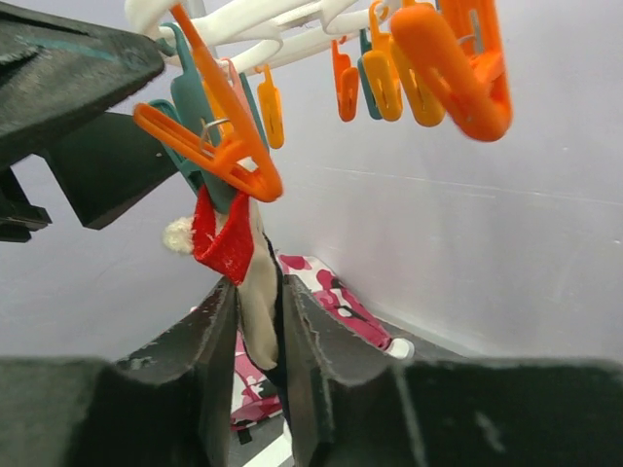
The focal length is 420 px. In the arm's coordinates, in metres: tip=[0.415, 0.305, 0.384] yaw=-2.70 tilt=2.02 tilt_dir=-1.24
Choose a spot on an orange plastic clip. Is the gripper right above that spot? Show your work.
Orange plastic clip: at (216, 160)
Spot straight below the gripper: (260, 282)
Offset right in the picture ≈ -0.002 m
Offset up in the picture ≈ -0.008 m (measured in the arm's xy plane; from this camera angle, the point appears above the landing spot)
Picture right, in the arm's axes = (cos(yaw), sin(yaw)) = (cos(-2.70), sin(-2.70)) = (-0.904, -0.427)
Picture up, in the arm's axes = (-sin(yaw), cos(yaw)) = (0.427, -0.904)
Move = offset right × picture right + offset up × picture up = -0.002 × (-0.904, -0.427) + (-0.008) × (0.427, -0.904) = (-0.002, 0.008) m
New position = tip + move = (0.415, 0.305) + (-0.002, 0.008) = (0.413, 0.313) m
Distance to move = √((-0.002)² + 0.008²) = 0.008 m
Lined up (within 0.02 m)? 0.008 < 0.02, so yes
